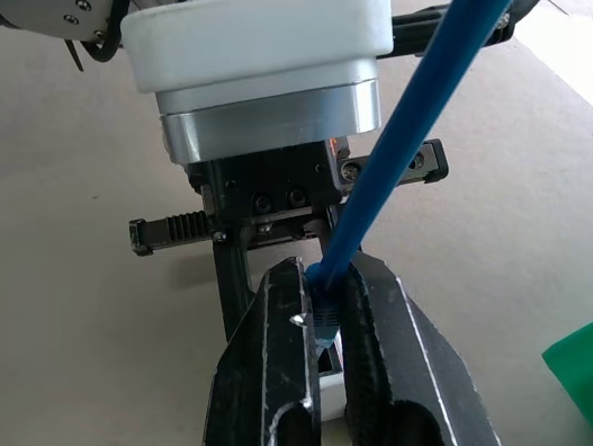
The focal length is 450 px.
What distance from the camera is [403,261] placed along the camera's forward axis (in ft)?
0.594

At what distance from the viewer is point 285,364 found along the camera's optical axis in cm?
6.2

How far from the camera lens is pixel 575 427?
0.142m

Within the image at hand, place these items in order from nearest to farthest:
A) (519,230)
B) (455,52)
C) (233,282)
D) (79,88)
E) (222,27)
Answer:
1. (455,52)
2. (222,27)
3. (233,282)
4. (519,230)
5. (79,88)

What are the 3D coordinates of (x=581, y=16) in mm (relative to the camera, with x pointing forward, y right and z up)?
(270, 171, 125)

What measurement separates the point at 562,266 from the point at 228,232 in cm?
13.2

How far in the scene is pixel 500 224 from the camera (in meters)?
0.189

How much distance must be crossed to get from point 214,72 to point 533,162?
174 mm

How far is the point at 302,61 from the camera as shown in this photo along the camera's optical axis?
89 millimetres

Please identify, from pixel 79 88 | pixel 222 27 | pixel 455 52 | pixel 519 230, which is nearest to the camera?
pixel 455 52

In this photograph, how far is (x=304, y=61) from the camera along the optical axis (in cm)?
8.9

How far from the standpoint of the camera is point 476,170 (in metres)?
0.207

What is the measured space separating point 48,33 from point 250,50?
0.165 metres

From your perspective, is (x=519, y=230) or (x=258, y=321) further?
(x=519, y=230)

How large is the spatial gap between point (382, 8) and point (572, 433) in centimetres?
13.9

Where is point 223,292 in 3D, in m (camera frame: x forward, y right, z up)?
(0.136, -0.023, -0.021)

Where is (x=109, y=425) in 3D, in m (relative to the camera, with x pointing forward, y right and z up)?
(0.149, -0.064, -0.069)

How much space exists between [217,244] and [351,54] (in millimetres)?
71

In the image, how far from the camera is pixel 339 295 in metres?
0.085

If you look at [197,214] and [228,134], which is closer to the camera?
[228,134]

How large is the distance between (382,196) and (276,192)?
0.061m

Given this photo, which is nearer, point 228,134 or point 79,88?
point 228,134

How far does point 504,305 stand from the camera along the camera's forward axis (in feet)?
0.552
